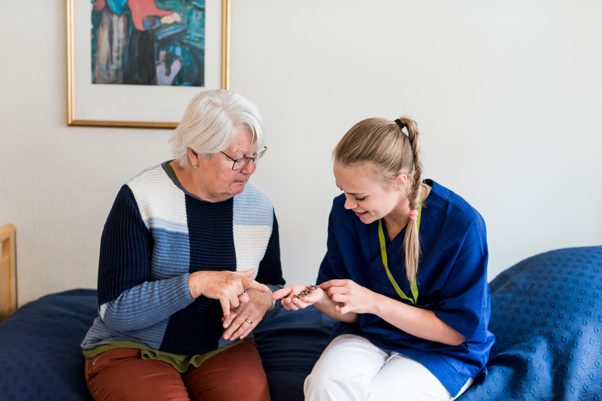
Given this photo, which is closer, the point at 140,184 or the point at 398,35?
the point at 140,184

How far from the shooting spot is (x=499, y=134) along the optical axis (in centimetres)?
196

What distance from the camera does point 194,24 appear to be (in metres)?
1.85

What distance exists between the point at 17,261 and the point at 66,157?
0.55 m

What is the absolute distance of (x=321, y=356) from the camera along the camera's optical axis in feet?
4.17

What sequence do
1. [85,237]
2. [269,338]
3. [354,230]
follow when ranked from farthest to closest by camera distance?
[85,237]
[269,338]
[354,230]

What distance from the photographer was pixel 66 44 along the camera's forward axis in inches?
72.6

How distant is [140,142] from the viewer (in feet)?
6.36

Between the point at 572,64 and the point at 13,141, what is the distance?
250 cm

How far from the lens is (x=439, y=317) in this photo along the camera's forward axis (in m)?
1.21

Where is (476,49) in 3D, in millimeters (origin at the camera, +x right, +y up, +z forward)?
(776, 670, 1906)

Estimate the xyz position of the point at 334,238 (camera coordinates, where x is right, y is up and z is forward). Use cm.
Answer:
(11, -12, 140)

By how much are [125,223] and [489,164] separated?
1.57 m

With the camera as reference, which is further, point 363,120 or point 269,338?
point 269,338

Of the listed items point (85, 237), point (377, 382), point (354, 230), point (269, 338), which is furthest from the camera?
point (85, 237)

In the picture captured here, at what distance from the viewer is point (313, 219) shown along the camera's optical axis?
2033mm

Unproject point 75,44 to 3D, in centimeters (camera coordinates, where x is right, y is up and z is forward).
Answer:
(-97, 67, 185)

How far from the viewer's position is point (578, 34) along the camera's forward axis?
1896 millimetres

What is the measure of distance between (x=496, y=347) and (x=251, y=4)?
1.65 m

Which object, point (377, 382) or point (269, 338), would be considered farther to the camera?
point (269, 338)

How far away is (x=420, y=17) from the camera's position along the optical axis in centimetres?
188

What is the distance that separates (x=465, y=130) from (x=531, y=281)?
28.7 inches

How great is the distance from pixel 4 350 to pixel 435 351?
134 centimetres
